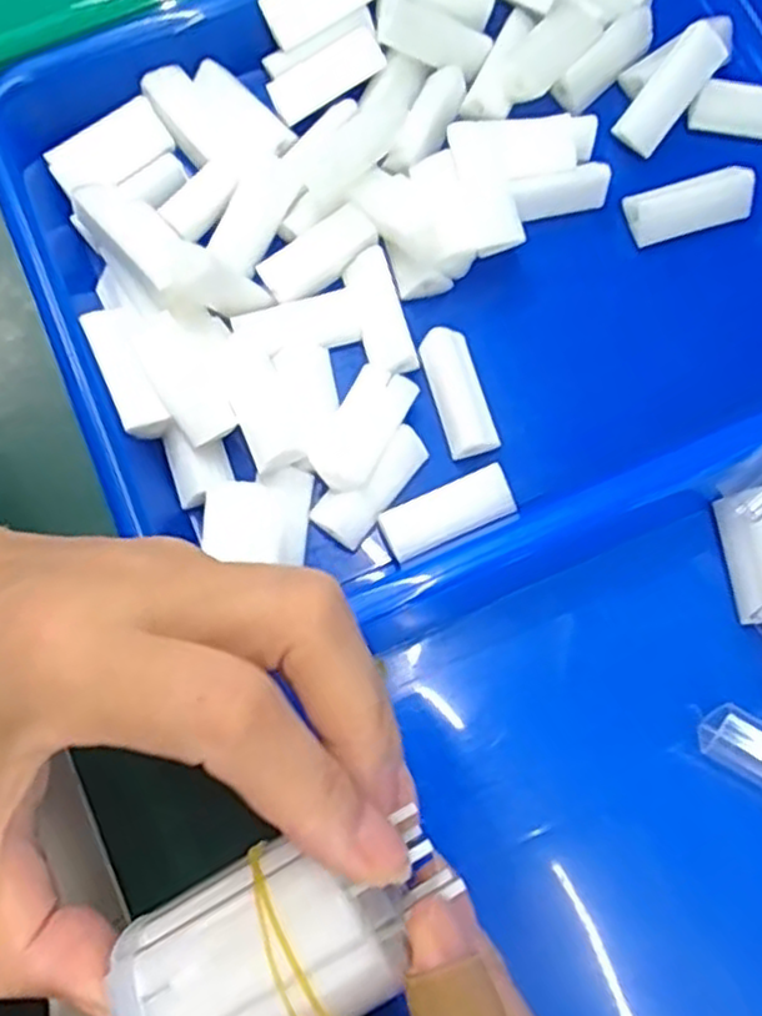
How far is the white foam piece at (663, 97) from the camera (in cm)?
31.2
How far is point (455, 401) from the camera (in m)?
0.287
